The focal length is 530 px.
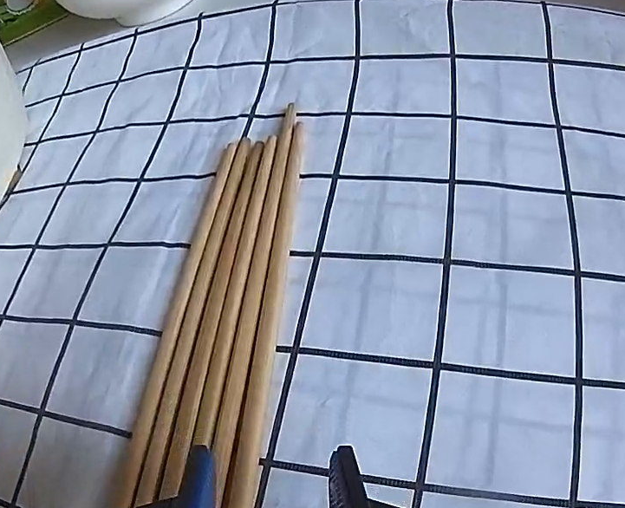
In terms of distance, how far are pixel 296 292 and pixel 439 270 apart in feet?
0.169

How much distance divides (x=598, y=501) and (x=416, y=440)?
0.198 ft

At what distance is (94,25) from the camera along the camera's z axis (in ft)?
1.269

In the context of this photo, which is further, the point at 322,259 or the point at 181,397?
the point at 322,259

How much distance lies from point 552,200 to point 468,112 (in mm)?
60

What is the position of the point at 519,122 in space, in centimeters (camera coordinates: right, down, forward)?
(9.1, -6.1, 22.0)

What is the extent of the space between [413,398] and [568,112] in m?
0.153

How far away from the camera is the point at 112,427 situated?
0.171m

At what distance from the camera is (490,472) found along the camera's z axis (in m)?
0.141

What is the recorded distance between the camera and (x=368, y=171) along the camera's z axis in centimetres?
21.8

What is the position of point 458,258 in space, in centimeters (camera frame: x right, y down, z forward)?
(5.2, 0.1, 18.6)

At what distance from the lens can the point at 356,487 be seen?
0.098m

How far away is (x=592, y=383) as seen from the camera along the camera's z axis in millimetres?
150

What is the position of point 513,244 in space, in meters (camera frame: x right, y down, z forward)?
(0.073, -0.005, 0.185)

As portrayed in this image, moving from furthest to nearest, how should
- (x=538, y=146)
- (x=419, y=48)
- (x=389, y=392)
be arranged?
(x=419, y=48)
(x=538, y=146)
(x=389, y=392)

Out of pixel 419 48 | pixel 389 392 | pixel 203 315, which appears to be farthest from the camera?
pixel 419 48

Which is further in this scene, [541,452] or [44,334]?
[44,334]

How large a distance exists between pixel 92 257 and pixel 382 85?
156 millimetres

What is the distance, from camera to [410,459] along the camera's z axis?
0.487 feet

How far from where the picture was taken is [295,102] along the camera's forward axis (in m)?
0.253

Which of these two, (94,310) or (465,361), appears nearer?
(465,361)

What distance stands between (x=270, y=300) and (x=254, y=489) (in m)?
0.066

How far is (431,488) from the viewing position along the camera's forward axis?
0.142 m
